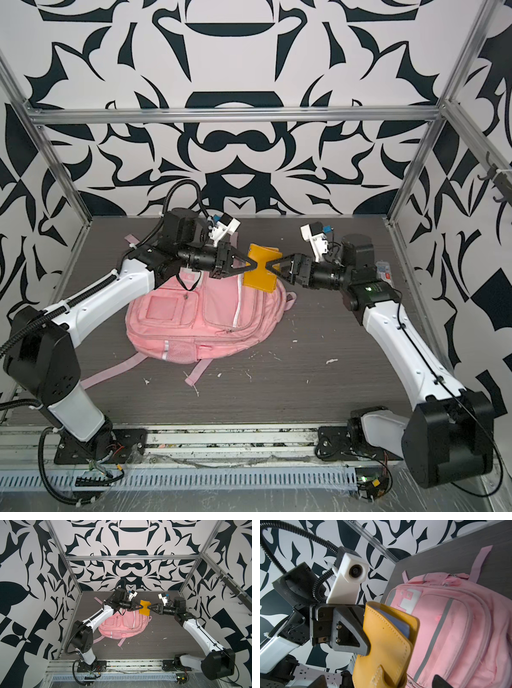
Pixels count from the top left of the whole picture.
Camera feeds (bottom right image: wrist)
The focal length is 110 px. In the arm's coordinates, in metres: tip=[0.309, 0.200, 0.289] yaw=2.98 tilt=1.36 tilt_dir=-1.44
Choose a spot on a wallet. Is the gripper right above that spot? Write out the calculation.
Wallet: at (382, 654)
Where the gripper would land: (384, 680)
Gap right in the image ≈ 0.005 m
Gap up in the image ≈ 0.020 m
Image right, in the arm's axes = (cos(yaw), sin(yaw)) = (cos(2.98), sin(2.98)) = (-0.987, 0.161)
Image up, in the arm's axes = (-sin(yaw), cos(yaw)) = (-0.161, -0.987)
Move = gap right × image right + gap up × image up = 0.005 × (-0.987, 0.161) + 0.020 × (-0.161, -0.987) = (-0.008, -0.019) m
Target = tip + move = (0.309, 0.200) + (-0.008, -0.019) = (0.301, 0.181) m
Length of the move = √((-0.008)² + (-0.019)²) = 0.021 m
Lined up (within 0.02 m)? 0.021 ≥ 0.02, so no
